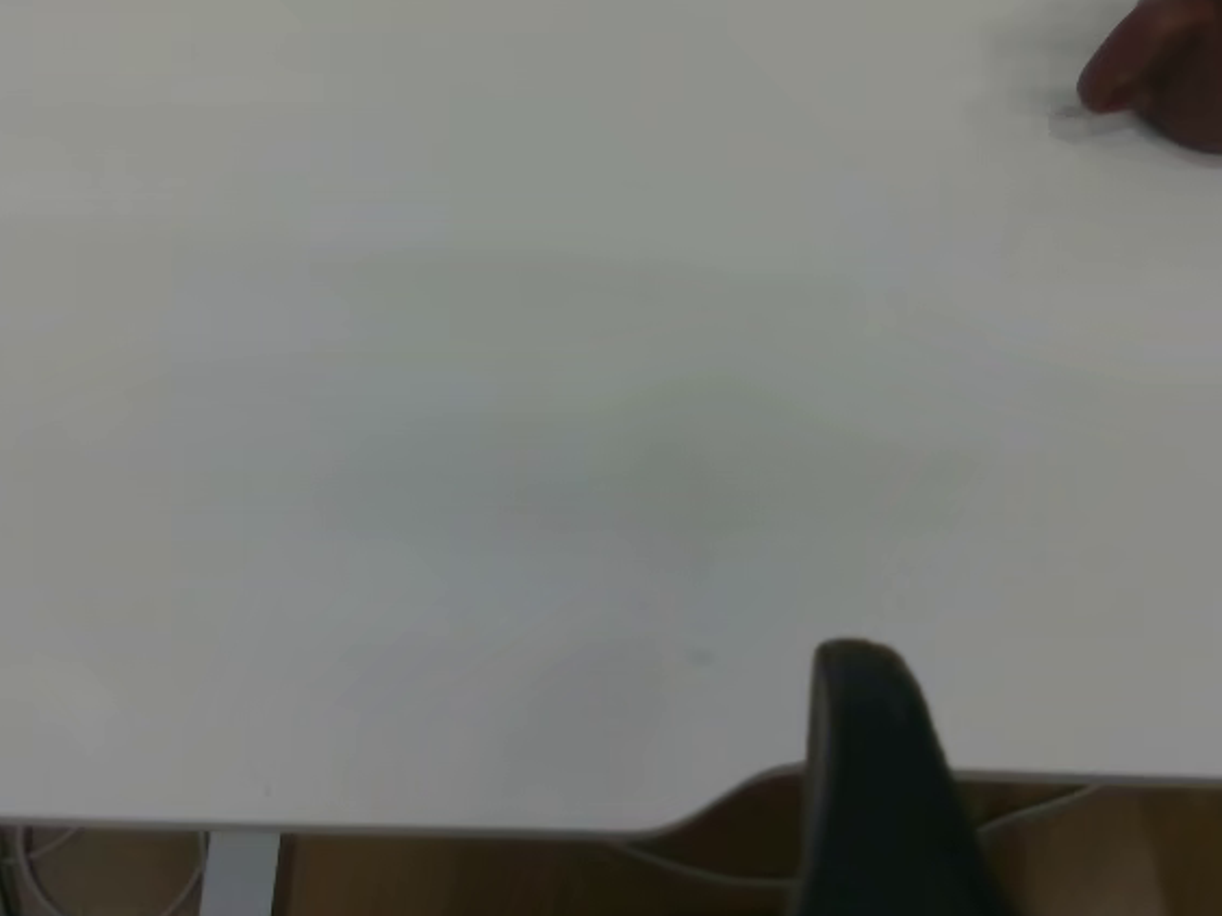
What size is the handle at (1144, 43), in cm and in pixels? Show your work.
True size ≈ 6.2 cm
Endpoints: (1086, 107), (1184, 0)
Size in pixels = √((1184 - 1086)² + (107 - 0)²) = 145 px
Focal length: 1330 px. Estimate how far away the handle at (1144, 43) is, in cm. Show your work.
Distance = focal length × true size / size in pixels = 1330 × 6.2 / 145 = 56.9 cm
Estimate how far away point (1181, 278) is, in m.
0.568
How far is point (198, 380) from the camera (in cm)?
51.5
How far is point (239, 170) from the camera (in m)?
0.559
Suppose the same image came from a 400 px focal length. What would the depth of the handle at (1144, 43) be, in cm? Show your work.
Distance = focal length × true size / size in pixels = 400 × 6.2 / 145 = 17.1 cm
